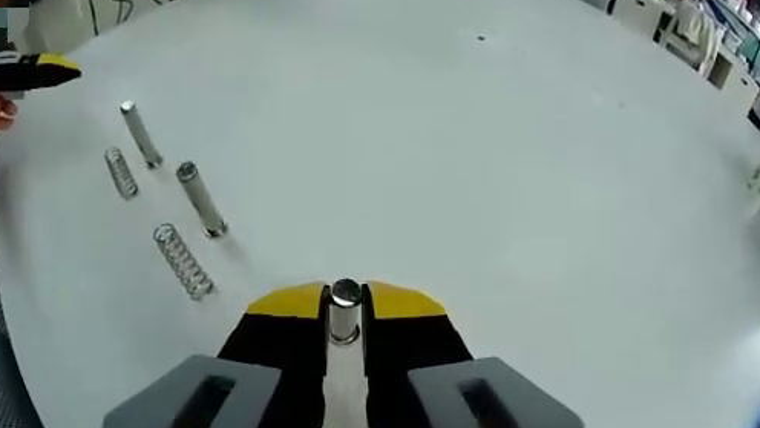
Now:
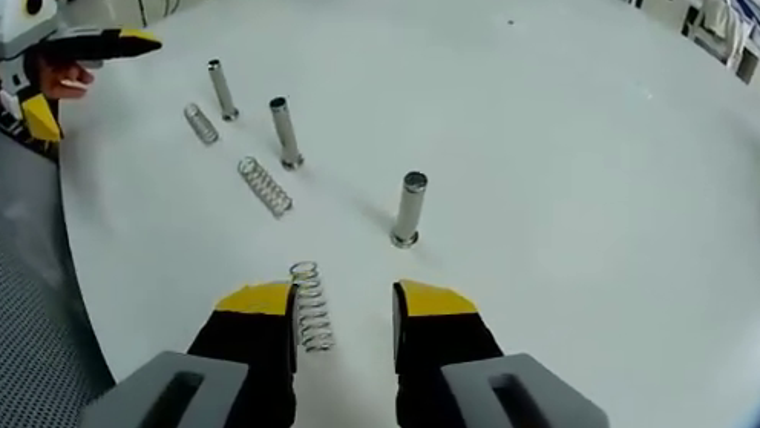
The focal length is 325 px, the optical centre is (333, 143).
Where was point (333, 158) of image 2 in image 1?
[264, 221]
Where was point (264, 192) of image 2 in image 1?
[182, 267]
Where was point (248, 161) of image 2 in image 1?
[165, 229]
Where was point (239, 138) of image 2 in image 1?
[160, 194]
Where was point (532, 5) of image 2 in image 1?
[505, 15]
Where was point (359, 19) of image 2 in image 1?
[311, 33]
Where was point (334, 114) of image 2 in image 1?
[270, 159]
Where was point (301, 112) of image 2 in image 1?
[232, 156]
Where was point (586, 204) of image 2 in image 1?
[566, 269]
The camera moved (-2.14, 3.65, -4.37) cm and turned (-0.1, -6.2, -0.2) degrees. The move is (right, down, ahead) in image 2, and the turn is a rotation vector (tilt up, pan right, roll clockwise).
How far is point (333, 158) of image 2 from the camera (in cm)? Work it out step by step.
In image 1: (264, 221)
Lens distortion: small
Without the rotation = (264, 221) rotated by (0.1, 6.2, 0.2) degrees = (300, 219)
Disparity in y = 219 - 158 = 61 px
Pixels from centre = 219 - 143 = 76 px
Depth = (focal length * move down - pixels from centre * move ahead) / disparity = (325 * 3.65 - 76 * (-4.37)) / 61 = (1186.25 - (-332.12)) / 61 = 1518.37 / 61 = 24.9 cm
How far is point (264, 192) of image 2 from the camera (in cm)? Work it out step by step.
In image 1: (182, 267)
Lens distortion: too large to triangulate
Depth by eye: about 22.2 cm
